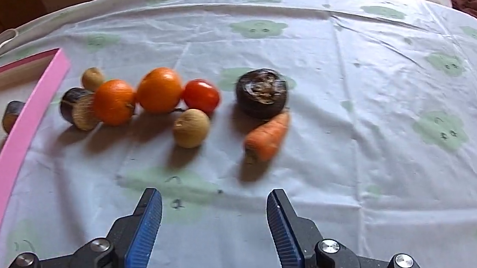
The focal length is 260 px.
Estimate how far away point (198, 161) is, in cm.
18.4
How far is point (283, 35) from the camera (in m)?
0.273
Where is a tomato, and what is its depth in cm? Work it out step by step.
Position in the image: (201, 96)
Opposite edges: (183, 89), (219, 103)
Span in the image = √((219 − 183)² + (103 − 89)²) = 39 px
Physical span ≈ 3.0 cm
Depth = focal length × physical span ÷ span in the image = 260 × 3.0 ÷ 39 = 20.0 cm
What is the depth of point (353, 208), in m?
0.140
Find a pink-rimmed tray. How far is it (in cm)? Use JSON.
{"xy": [14, 152], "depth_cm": 19.1}
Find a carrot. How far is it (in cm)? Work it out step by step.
Position in the image: (267, 141)
Opposite edges: (262, 124), (278, 150)
Span in the image = √((278 − 262)² + (150 − 124)²) = 31 px
Physical span ≈ 2.0 cm
Depth = focal length × physical span ÷ span in the image = 260 × 2.0 ÷ 31 = 16.8 cm
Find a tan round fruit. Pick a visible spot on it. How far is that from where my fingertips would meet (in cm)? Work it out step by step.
Where the fingertips would meet: pixel (215, 197), depth ≈ 12.9 cm
Tan round fruit: pixel (191, 128), depth ≈ 18.0 cm
Forward = object depth − fingertip depth = 18.0 − 12.9 = 5.1 cm
Right of the fingertips ≈ -1.6 cm
Down from the fingertips ≈ -3.4 cm
Total distance = √(forward² + right² + down²) = √(5.1² + (-1.6)² + (-3.4)²) = 6.3 cm
